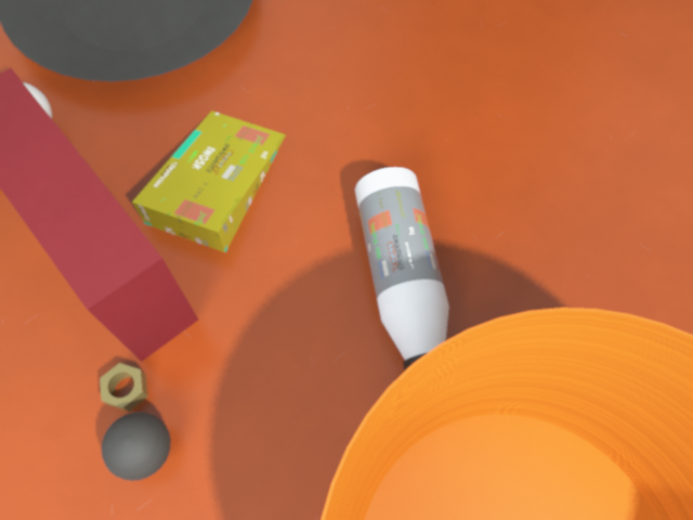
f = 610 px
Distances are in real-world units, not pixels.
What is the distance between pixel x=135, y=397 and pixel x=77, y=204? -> around 12.7 centimetres
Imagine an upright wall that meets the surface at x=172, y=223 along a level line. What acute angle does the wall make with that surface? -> around 0°
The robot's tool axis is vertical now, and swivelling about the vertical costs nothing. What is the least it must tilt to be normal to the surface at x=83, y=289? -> around 0°
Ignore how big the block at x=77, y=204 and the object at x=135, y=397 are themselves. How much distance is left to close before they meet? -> around 0.7 centimetres
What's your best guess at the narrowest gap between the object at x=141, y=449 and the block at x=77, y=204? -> around 3.9 centimetres
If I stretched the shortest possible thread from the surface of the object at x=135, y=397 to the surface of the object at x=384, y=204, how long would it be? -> around 16.0 centimetres
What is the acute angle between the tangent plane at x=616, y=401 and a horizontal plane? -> around 81°
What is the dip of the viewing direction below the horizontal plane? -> around 65°
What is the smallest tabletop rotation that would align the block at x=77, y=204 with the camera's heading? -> around 43°
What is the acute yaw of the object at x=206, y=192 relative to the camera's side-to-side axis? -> around 69°
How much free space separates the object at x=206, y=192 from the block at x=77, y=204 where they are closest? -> around 1.2 centimetres
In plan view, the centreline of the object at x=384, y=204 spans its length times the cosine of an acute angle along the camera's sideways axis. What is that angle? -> around 80°
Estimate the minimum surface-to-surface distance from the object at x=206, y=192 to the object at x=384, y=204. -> around 7.5 centimetres
